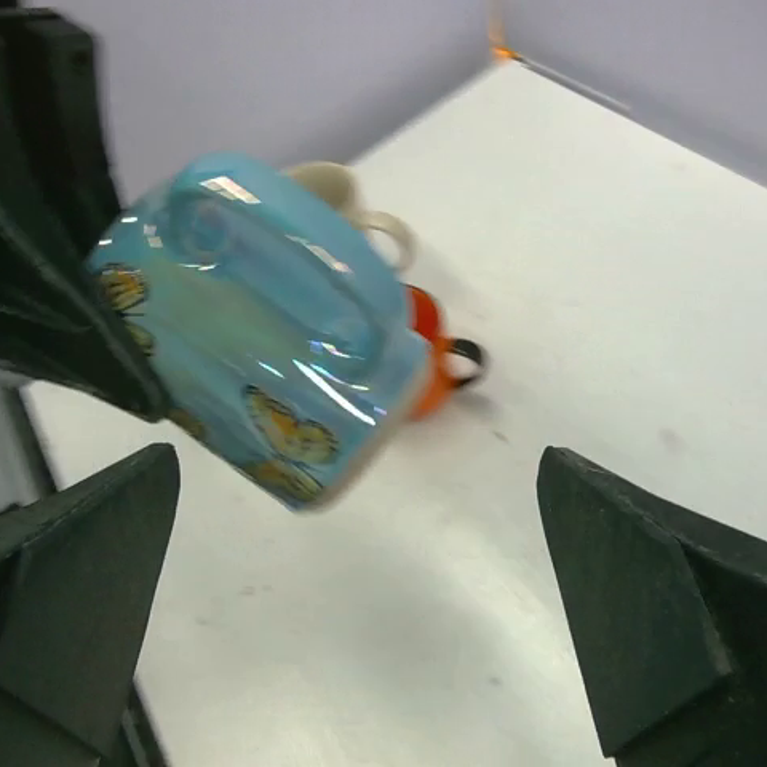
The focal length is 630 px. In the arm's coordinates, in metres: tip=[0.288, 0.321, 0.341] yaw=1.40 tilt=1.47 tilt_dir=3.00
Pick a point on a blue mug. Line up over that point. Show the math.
Blue mug: pixel (262, 307)
Going straight down, the gripper lands at: (488, 684)
Error right in the image ≈ -0.034 m
Error up in the image ≈ 0.060 m
Image right, in the arm's axes = (cos(yaw), sin(yaw)) = (cos(1.40), sin(1.40)) = (0.170, 0.985)
Image up, in the arm's axes = (-sin(yaw), cos(yaw)) = (-0.985, 0.170)
Move = error right × image right + error up × image up = -0.034 × (0.170, 0.985) + 0.060 × (-0.985, 0.170) = (-0.065, -0.023) m
New position = tip + move = (0.288, 0.321) + (-0.065, -0.023) = (0.223, 0.298) m
Length of the move = √((-0.065)² + (-0.023)²) = 0.069 m
Lined up already (within 0.02 m)? 0.069 ≥ 0.02, so no
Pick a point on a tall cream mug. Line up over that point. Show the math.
Tall cream mug: pixel (329, 182)
Going straight down, the gripper lands at: (488, 684)
Error right in the image ≈ -0.087 m
Error up in the image ≈ 0.381 m
Image right, in the arm's axes = (cos(yaw), sin(yaw)) = (cos(1.40), sin(1.40)) = (0.170, 0.985)
Image up, in the arm's axes = (-sin(yaw), cos(yaw)) = (-0.985, 0.170)
Move = error right × image right + error up × image up = -0.087 × (0.170, 0.985) + 0.381 × (-0.985, 0.170) = (-0.390, -0.021) m
New position = tip + move = (0.288, 0.321) + (-0.390, -0.021) = (-0.102, 0.300) m
Length of the move = √((-0.390)² + (-0.021)²) = 0.391 m
Lined up already (within 0.02 m)? 0.391 ≥ 0.02, so no
